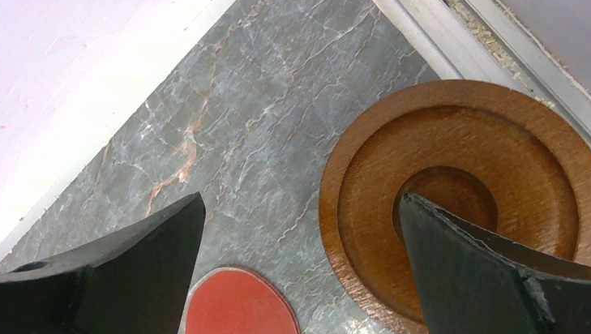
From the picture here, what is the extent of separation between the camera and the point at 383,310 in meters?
0.145

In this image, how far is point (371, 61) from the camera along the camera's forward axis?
166 millimetres

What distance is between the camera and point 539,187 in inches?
4.96

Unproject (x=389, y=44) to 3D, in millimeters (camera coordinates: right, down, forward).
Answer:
(44, -58, 162)

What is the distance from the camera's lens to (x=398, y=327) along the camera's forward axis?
14.4cm

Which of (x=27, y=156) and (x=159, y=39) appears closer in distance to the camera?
(x=159, y=39)

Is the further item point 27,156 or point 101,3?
point 27,156

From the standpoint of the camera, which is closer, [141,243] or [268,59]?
[141,243]

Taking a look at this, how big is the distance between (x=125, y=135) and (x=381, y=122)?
189 millimetres

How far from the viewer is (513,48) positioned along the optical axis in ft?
0.578

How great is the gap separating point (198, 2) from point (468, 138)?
0.608 ft

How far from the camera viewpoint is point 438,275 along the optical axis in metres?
0.106

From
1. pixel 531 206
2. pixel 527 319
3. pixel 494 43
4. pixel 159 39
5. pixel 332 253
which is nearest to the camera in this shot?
pixel 527 319

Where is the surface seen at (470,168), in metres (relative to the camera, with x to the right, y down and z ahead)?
(0.069, 0.000, 0.135)

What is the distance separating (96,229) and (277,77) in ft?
0.601

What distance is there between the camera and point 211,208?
0.210 m

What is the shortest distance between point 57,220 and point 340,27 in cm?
26.9

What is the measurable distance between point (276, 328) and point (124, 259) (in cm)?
12.2

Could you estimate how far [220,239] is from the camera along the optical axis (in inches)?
8.15

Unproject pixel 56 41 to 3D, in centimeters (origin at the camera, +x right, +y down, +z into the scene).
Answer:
(-14.1, -7.4, 20.7)

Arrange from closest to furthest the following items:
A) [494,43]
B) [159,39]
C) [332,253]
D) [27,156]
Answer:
[332,253], [494,43], [159,39], [27,156]

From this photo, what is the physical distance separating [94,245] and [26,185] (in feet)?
0.878

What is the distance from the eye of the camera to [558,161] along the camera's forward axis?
0.392 ft
